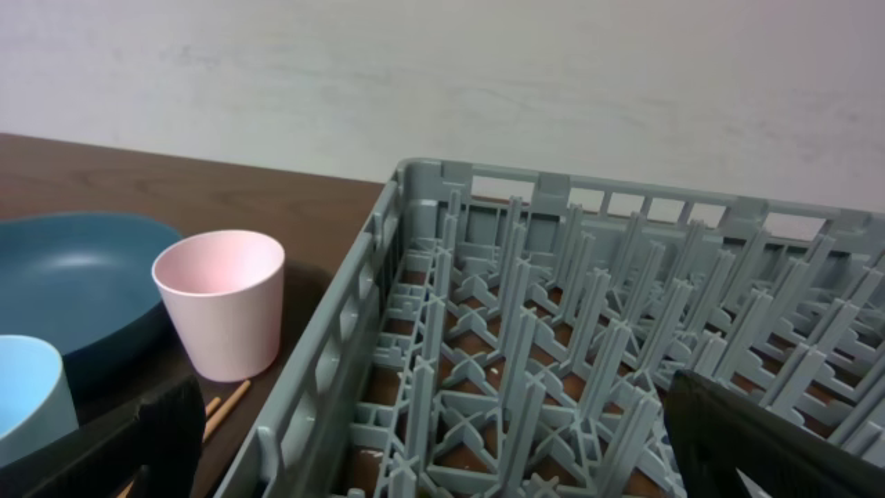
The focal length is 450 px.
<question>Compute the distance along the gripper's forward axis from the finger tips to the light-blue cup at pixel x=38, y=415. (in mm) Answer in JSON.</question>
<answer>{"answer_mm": 59}</answer>
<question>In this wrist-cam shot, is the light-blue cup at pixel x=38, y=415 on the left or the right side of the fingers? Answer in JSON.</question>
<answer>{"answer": "left"}</answer>
